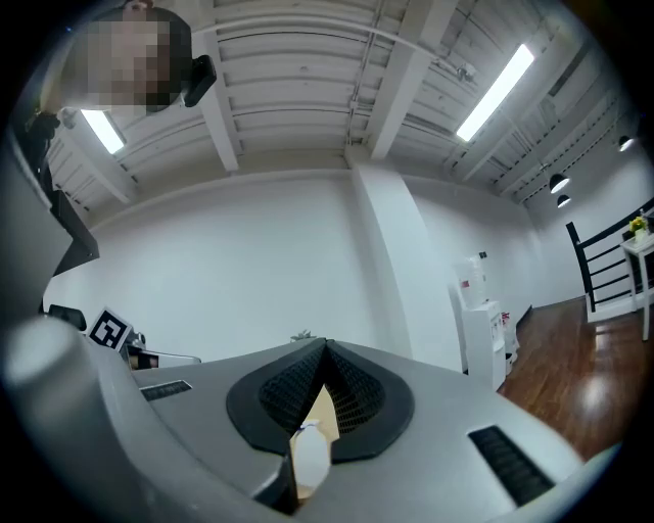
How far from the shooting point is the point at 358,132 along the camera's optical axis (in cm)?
206.6

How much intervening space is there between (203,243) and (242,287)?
84.8 centimetres

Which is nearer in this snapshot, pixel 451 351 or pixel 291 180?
pixel 451 351

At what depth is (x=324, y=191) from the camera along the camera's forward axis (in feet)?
7.09

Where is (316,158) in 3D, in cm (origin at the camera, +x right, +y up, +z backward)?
(-5.7, 171.7, -222.9)

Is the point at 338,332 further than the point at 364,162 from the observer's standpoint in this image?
No

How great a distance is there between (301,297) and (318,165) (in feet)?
6.49

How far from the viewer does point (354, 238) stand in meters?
1.95

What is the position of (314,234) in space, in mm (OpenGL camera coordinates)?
(-71, 377, -1915)

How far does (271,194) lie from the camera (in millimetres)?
2060

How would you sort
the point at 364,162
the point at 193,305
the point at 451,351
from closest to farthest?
1. the point at 451,351
2. the point at 193,305
3. the point at 364,162

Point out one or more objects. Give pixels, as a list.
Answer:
- spray bottle [310,458]

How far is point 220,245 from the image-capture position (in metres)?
1.76

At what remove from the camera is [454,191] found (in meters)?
2.67

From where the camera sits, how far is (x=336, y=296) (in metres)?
1.69

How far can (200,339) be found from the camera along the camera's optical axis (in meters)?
1.41

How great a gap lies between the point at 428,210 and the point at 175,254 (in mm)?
4062

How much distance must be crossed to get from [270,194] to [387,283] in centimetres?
194.4
